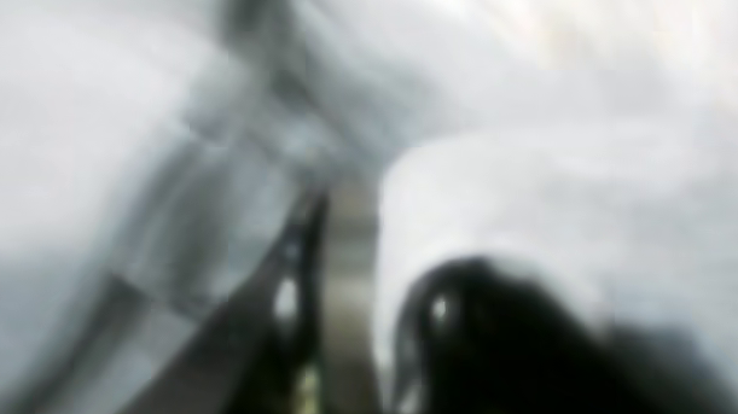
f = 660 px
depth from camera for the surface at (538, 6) ~209 mm
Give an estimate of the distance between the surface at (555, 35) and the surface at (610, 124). ~32 mm
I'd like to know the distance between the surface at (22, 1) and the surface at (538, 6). ~162 mm
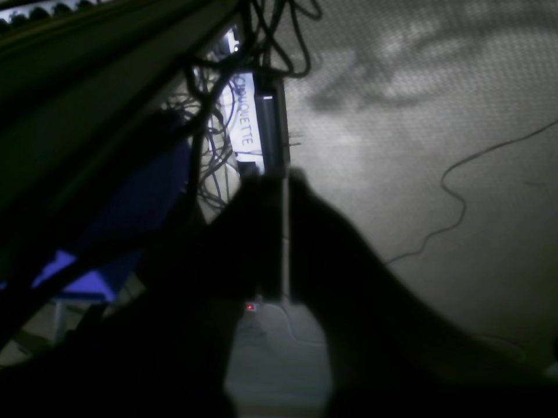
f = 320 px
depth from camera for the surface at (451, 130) ~670 mm
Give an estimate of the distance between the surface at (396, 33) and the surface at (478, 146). ~304 mm
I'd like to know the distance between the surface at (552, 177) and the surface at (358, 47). ~538 mm
